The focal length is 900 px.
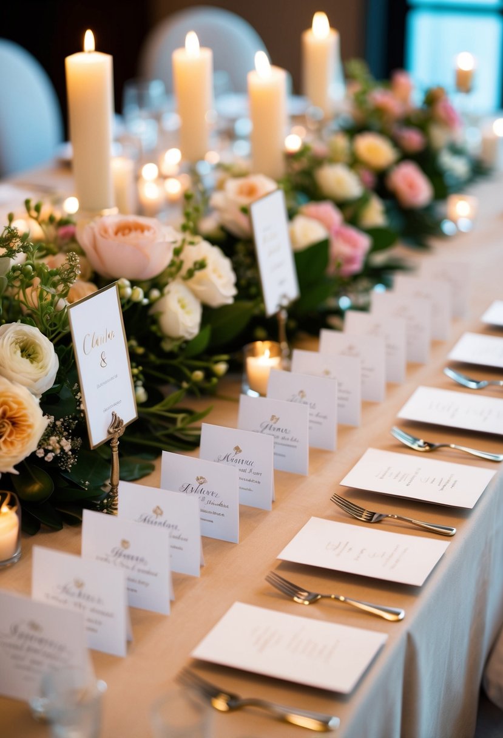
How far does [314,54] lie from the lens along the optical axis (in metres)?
2.50

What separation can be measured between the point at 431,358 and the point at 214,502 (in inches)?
28.3

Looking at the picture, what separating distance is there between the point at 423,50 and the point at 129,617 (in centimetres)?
456

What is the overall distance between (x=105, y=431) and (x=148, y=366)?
0.35 m

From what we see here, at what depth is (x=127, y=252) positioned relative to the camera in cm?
136

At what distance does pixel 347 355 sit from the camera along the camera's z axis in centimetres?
152

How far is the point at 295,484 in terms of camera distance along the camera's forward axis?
133 centimetres

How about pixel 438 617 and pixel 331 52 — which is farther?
pixel 331 52

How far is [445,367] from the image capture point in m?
1.70

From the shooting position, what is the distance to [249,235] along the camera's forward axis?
5.84ft

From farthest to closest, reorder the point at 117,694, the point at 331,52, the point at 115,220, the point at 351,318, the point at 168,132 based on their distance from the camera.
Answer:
1. the point at 168,132
2. the point at 331,52
3. the point at 351,318
4. the point at 115,220
5. the point at 117,694

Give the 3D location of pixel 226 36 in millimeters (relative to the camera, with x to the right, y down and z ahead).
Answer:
(-109, -1454, 3959)

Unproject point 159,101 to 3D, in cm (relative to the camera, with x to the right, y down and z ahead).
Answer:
(-32, -93, 314)

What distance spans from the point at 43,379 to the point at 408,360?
84 centimetres

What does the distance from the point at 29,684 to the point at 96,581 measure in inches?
4.8

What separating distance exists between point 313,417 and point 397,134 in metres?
1.60

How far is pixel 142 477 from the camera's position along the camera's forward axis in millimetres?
1332

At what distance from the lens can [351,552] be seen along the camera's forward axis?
1.13 metres

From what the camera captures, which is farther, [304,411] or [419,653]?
[304,411]

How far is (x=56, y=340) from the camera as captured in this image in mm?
1211

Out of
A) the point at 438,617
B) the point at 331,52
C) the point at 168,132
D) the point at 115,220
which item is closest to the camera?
the point at 438,617

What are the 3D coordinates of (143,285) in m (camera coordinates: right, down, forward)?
(-0.17, -0.13, 1.45)

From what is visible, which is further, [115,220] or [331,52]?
[331,52]
